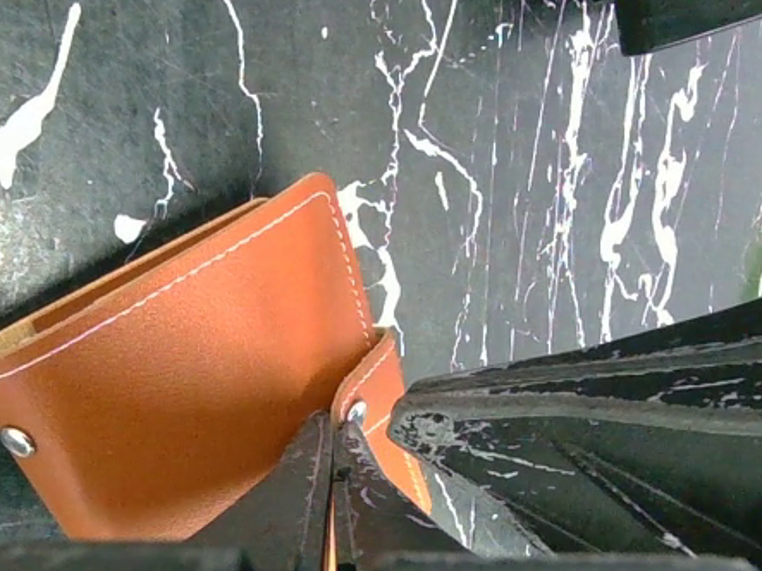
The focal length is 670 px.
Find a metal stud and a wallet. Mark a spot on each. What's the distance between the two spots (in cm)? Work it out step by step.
Metal stud: pixel (16, 439), depth ≈ 11.0 cm
Wallet: pixel (147, 396), depth ≈ 11.8 cm
Offset in the image plane ≈ 2.1 cm
Depth offset = 11.8 - 11.0 = 0.8 cm
Distance = sqrt(offset in the image plane^2 + depth offset^2) = sqrt(2.1^2 + 0.8^2) = 2.2 cm
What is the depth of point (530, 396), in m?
0.122
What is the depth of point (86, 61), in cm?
11.8
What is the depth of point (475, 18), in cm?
18.0
